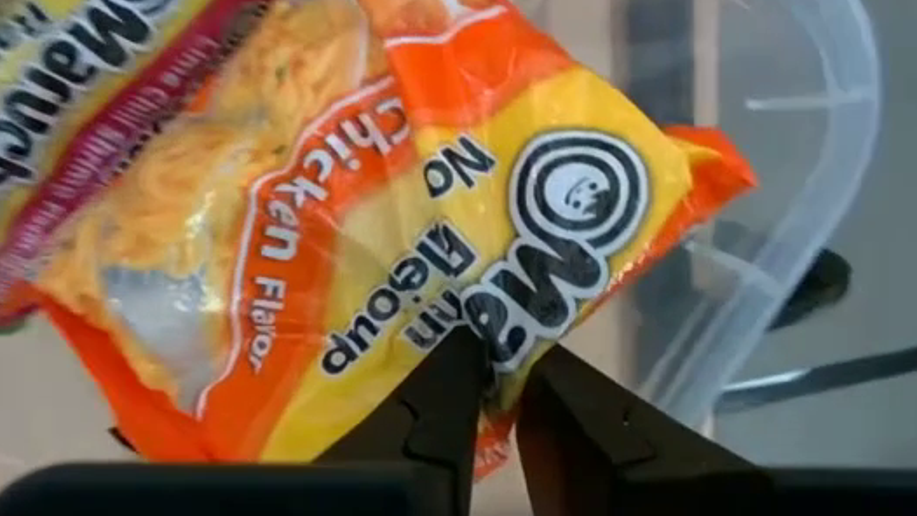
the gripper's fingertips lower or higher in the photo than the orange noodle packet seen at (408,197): lower
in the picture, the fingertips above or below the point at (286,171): below
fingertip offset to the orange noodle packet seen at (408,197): left by 1 in; up by 1 in; forward by 0 in
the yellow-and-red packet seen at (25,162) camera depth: 5 in
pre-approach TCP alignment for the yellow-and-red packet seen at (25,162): left by 4 in; up by 1 in
